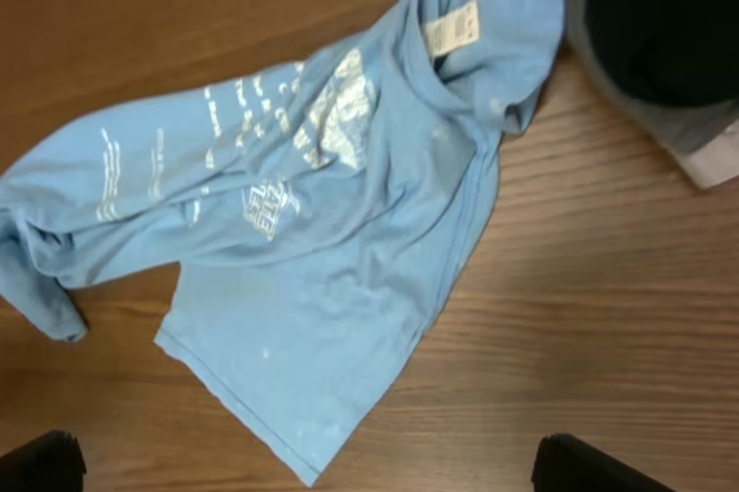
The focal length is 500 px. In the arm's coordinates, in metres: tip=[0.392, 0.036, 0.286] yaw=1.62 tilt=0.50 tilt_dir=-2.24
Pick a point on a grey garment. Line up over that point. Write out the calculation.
Grey garment: pixel (684, 128)
Where the gripper would land: (461, 284)
Offset right in the image: about 0.115 m
Offset up in the image: about 0.095 m
Image right, in the arm's axes = (cos(yaw), sin(yaw)) = (cos(1.62), sin(1.62)) = (-0.049, 0.999)
Image up, in the arm's axes = (-sin(yaw), cos(yaw)) = (-0.999, -0.049)
Move = offset right * image right + offset up * image up = 0.115 * (-0.049, 0.999) + 0.095 * (-0.999, -0.049) = (-0.101, 0.110) m
Target = tip + move = (0.392, 0.036) + (-0.101, 0.110) = (0.291, 0.146) m
Distance to move = sqrt((-0.101)^2 + 0.110^2) = 0.149 m
Lined up before the move (within 0.02 m)? 0.149 >= 0.02, so no
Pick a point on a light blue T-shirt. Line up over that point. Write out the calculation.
Light blue T-shirt: pixel (296, 178)
Where the gripper would land: (461, 284)
Offset right in the image: about -0.133 m
Offset up in the image: about 0.081 m
Image right, in the arm's axes = (cos(yaw), sin(yaw)) = (cos(1.62), sin(1.62)) = (-0.049, 0.999)
Image up, in the arm's axes = (-sin(yaw), cos(yaw)) = (-0.999, -0.049)
Move = offset right * image right + offset up * image up = -0.133 * (-0.049, 0.999) + 0.081 * (-0.999, -0.049) = (-0.074, -0.137) m
Target = tip + move = (0.392, 0.036) + (-0.074, -0.137) = (0.318, -0.101) m
Distance to move = sqrt((-0.074)^2 + (-0.137)^2) = 0.156 m
Lined up before the move (within 0.02 m)? 0.156 >= 0.02, so no
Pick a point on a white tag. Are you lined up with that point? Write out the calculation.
White tag: pixel (454, 30)
Where the gripper would land: (461, 284)
Offset right in the image: about -0.006 m
Offset up in the image: about 0.165 m
Image right, in the arm's axes = (cos(yaw), sin(yaw)) = (cos(1.62), sin(1.62)) = (-0.049, 0.999)
Image up, in the arm's axes = (-sin(yaw), cos(yaw)) = (-0.999, -0.049)
Move = offset right * image right + offset up * image up = -0.006 * (-0.049, 0.999) + 0.165 * (-0.999, -0.049) = (-0.165, -0.014) m
Target = tip + move = (0.392, 0.036) + (-0.165, -0.014) = (0.227, 0.022) m
Distance to move = sqrt((-0.165)^2 + (-0.014)^2) = 0.166 m
Lined up (within 0.02 m)? 0.166 >= 0.02, so no
